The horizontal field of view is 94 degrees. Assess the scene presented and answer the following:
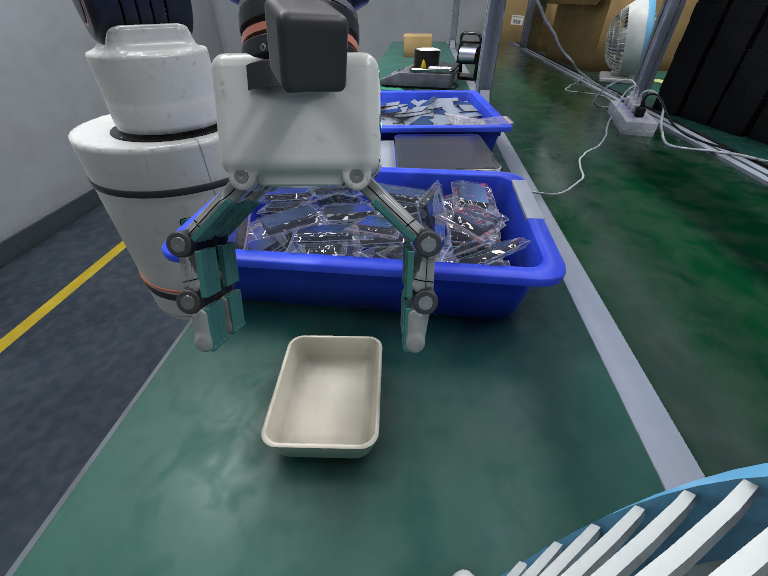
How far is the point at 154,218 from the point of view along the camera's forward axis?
567 mm

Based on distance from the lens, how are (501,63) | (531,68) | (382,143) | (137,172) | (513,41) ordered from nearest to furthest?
1. (137,172)
2. (382,143)
3. (531,68)
4. (501,63)
5. (513,41)

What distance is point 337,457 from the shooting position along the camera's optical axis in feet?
0.827

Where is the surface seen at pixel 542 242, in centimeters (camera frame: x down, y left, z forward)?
(-4.4, -15.2, 34.3)

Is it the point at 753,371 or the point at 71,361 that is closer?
the point at 753,371

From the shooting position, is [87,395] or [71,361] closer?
[87,395]

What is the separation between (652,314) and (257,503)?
0.412m

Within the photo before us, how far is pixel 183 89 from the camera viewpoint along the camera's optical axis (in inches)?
20.17

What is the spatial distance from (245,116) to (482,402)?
261mm

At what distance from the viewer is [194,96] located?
1.730ft

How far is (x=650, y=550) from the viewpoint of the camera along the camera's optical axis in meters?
0.072

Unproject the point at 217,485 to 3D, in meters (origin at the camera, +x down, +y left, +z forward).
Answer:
(0.135, 0.114, 0.245)

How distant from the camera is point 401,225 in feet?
0.652

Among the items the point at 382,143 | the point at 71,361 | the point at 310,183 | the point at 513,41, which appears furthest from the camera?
the point at 513,41

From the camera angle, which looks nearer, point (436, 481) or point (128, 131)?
point (436, 481)

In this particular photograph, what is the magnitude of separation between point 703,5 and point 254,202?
1.262m

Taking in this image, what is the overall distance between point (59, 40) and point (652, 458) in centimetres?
298.6

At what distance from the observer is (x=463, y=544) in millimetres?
218

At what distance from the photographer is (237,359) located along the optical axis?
0.330 metres

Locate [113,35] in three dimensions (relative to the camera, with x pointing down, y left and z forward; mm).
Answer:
(-325, 348, 461)

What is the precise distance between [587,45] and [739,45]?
91.3 centimetres

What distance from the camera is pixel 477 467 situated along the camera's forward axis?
0.253m

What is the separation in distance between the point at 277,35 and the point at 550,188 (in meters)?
0.618
